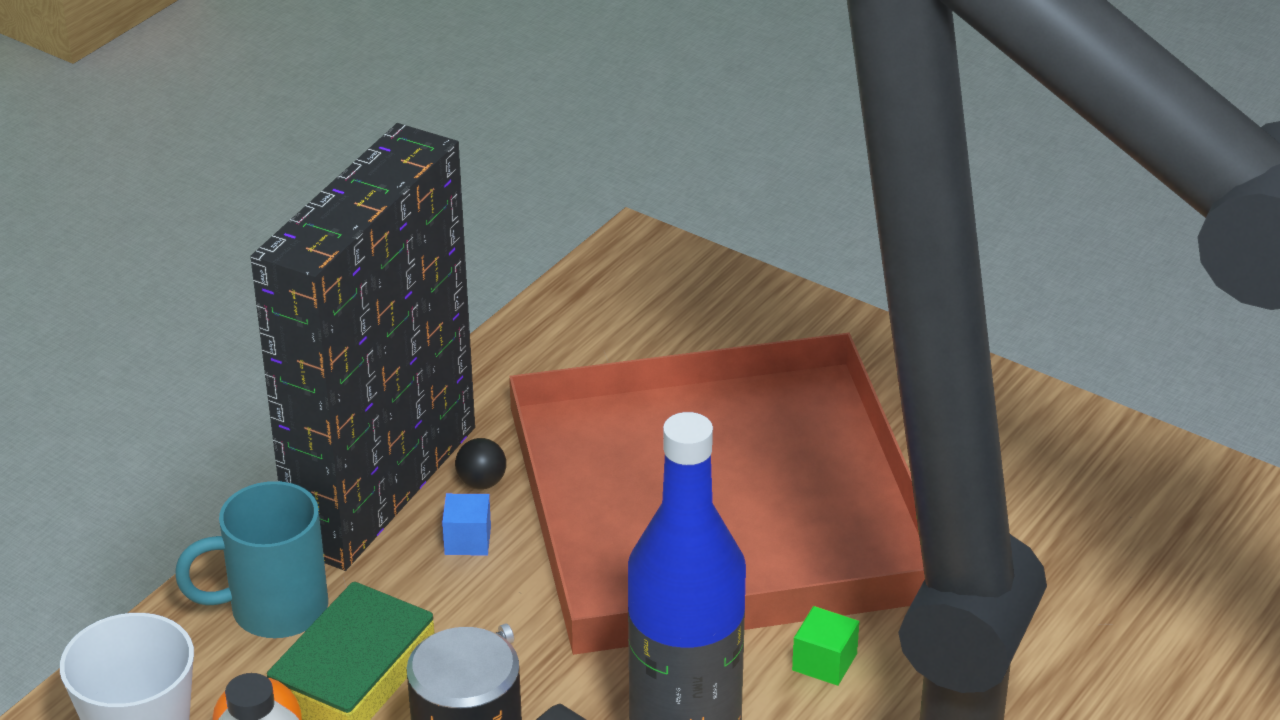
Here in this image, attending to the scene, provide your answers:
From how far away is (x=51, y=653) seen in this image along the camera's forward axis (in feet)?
10.060

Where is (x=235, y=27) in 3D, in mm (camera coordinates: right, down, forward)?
(-671, -551, 4214)

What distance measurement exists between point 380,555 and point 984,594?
54.9 centimetres

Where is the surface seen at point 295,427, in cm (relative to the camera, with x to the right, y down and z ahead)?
(-24.8, 4.9, 183.1)

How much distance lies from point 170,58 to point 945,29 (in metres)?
2.963

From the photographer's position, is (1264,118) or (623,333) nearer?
(623,333)

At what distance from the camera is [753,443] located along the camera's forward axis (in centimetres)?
200.9

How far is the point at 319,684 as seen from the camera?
1761 millimetres

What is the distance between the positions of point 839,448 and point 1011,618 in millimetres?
470

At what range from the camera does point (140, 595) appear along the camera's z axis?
314.5 centimetres

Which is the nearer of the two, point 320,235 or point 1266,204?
point 1266,204

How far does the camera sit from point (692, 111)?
4006 mm

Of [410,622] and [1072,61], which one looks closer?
[1072,61]

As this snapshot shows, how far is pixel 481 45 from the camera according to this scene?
4.165 m

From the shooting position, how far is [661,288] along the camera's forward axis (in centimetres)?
217.6

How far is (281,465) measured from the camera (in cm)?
186.4

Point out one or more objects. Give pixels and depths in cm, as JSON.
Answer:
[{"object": "box", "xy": [369, 336], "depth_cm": 182.4}, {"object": "block", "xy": [466, 524], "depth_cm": 189.4}]

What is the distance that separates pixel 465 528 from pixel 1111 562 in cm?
48.4
